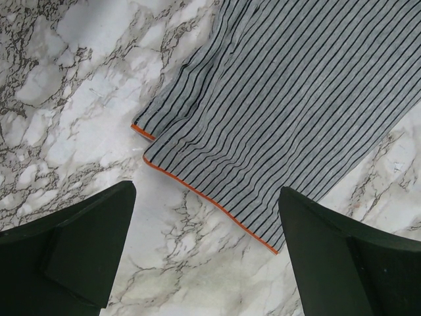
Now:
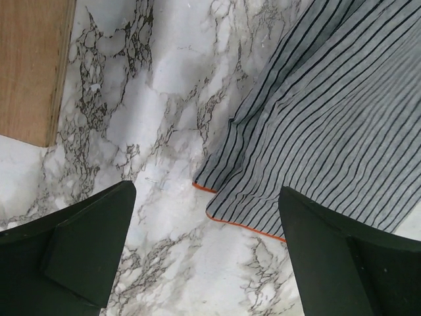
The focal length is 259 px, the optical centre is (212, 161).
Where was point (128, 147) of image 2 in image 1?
[79, 48]
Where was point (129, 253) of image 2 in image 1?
[48, 170]
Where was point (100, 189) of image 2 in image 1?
[32, 88]
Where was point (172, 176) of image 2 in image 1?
[120, 94]
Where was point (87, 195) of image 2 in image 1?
[14, 91]
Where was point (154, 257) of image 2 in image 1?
[76, 181]
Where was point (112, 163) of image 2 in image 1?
[55, 61]
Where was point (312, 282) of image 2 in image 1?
on the gripper
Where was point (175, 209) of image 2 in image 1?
[114, 131]
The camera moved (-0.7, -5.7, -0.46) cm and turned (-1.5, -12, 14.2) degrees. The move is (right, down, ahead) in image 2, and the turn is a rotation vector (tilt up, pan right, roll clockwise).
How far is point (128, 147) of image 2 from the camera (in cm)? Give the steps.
Same point in image 1: (79, 48)
Lens distortion: small
Corrected for the turn = (79, 48) rotated by (1.5, 12, -14.2) degrees = (119, 77)
Shift in y = 77 - 147 = -70 px
Pixels from centre = 77 - 161 = -84 px
Depth = (focal length × move down - pixels from centre × move ahead) / shift = (259 × (-5.7) - (-84) × (-0.46)) / (-70) = (-1476.3 - 38.64) / (-70) = -1514.94 / (-70) = 21.6 cm
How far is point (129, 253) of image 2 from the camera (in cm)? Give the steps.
Same point in image 1: (48, 170)
Lens distortion: small
Corrected for the turn = (48, 170) rotated by (1.5, 12, -14.2) degrees = (121, 192)
Shift in y = 192 - 253 = -61 px
Pixels from centre = 192 - 161 = 31 px
Depth = (focal length × move down - pixels from centre × move ahead) / shift = (259 × (-5.7) - 31 × (-0.46)) / (-61) = (-1476.3 - (-14.26)) / (-61) = -1462.04 / (-61) = 24.0 cm
